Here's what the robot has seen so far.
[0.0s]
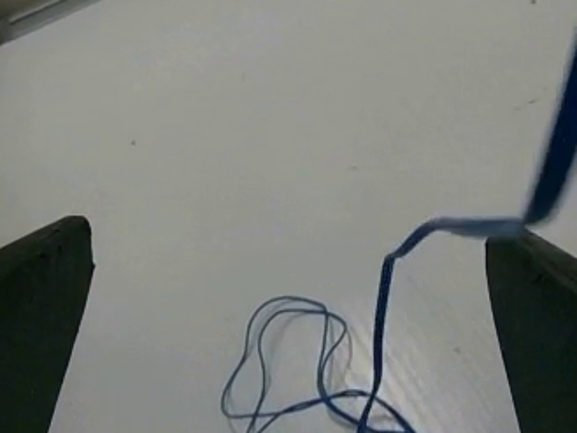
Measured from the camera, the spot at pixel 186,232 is 38 cm away.
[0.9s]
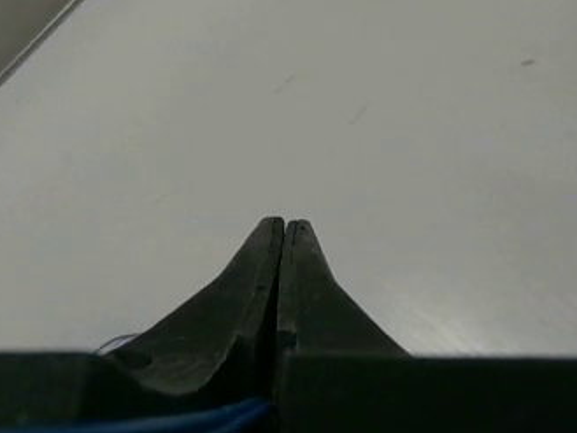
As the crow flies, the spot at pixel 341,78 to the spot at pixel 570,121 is 14 cm.
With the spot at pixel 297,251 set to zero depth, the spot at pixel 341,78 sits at 26 cm.
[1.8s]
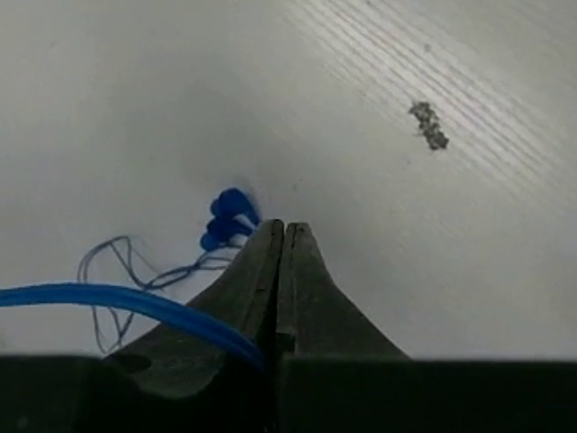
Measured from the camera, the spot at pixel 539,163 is 33 cm away.
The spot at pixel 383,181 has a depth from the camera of 37 cm.
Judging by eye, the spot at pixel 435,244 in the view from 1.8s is 36 cm from the camera.
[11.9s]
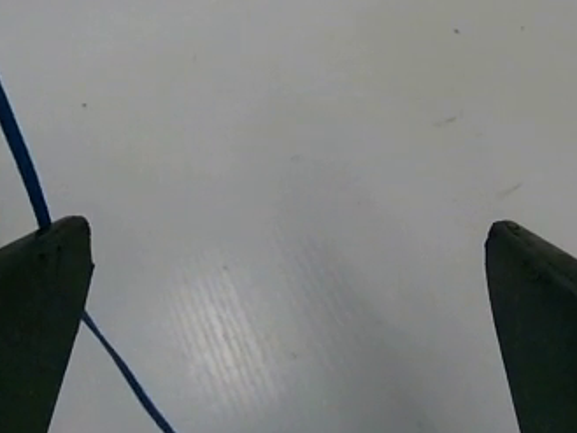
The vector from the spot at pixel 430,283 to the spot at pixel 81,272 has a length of 27 cm.
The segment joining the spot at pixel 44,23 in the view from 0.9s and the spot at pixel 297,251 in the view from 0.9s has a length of 65 cm.
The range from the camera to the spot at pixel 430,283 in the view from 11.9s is 38 cm.
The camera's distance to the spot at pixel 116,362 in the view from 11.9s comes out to 36 cm.
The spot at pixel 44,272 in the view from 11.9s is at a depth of 13 cm.
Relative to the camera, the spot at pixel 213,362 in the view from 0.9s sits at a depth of 8 cm.
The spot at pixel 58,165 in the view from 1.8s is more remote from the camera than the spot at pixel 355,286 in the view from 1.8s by 10 cm.
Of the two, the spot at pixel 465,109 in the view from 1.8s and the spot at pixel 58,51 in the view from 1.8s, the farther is the spot at pixel 58,51 in the view from 1.8s.
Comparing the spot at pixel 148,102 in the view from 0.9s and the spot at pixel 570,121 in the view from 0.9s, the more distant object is the spot at pixel 148,102 in the view from 0.9s.
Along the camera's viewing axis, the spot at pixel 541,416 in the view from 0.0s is 12 cm out.
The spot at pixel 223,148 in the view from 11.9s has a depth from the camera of 44 cm.
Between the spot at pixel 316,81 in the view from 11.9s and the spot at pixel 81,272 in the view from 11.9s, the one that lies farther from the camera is the spot at pixel 316,81 in the view from 11.9s.
